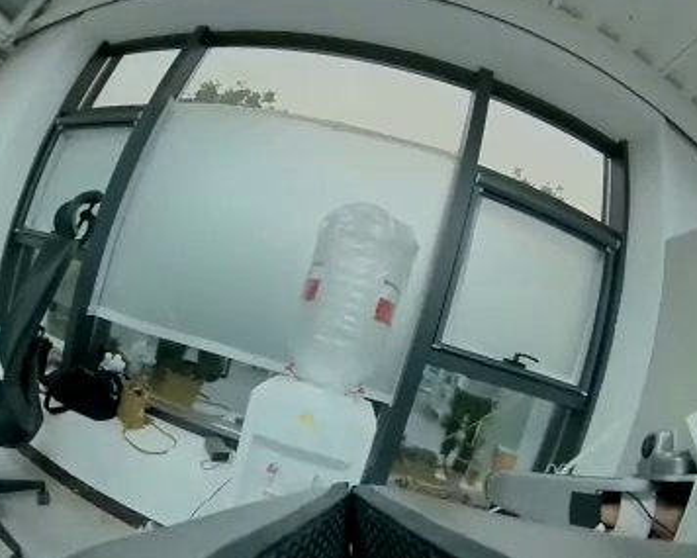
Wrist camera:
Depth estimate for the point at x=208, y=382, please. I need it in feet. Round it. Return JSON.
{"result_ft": 4}
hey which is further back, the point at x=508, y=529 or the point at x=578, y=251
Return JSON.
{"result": "point at x=578, y=251"}
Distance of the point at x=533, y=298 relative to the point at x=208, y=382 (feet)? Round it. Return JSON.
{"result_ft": 5}
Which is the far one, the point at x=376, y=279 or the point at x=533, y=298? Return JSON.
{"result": "point at x=533, y=298"}
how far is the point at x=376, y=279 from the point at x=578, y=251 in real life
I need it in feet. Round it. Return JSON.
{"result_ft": 4}
